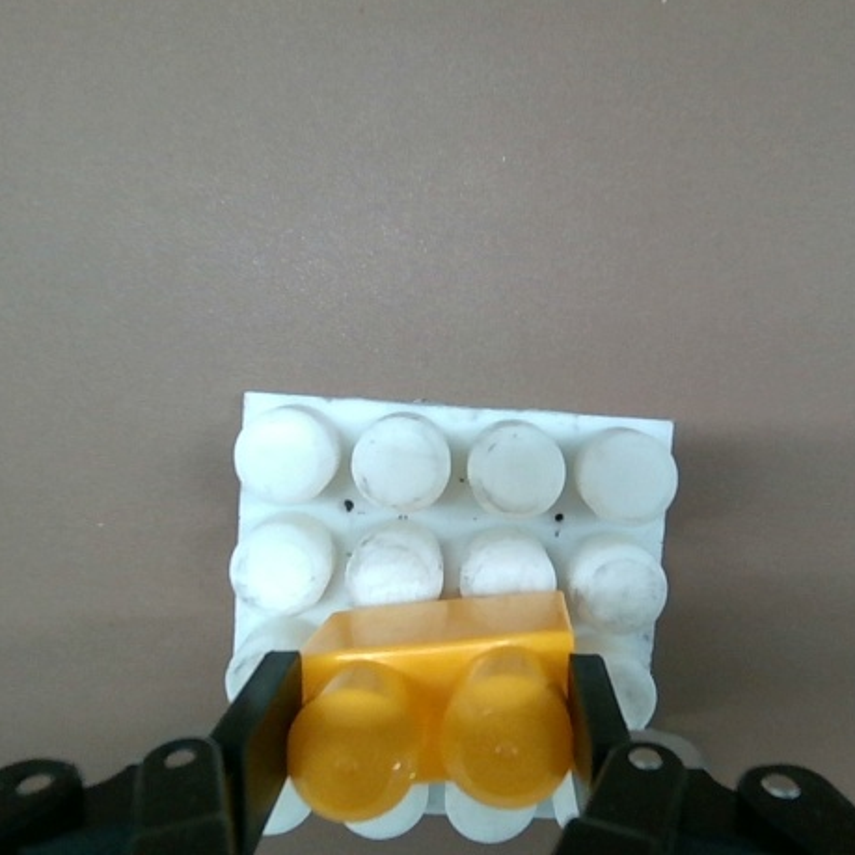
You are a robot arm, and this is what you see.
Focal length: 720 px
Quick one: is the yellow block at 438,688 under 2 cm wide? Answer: No
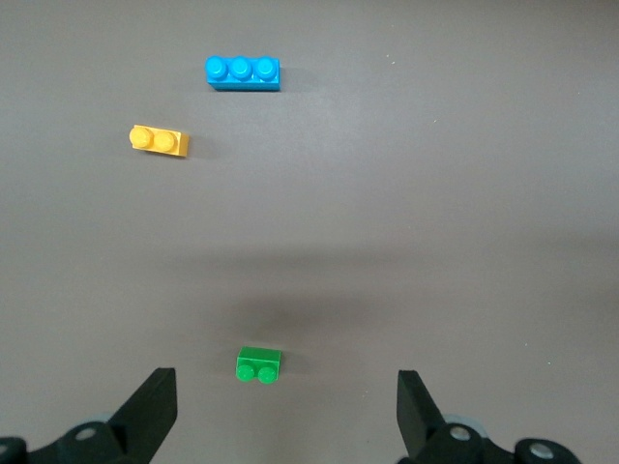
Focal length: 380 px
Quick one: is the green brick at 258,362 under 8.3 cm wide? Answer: Yes
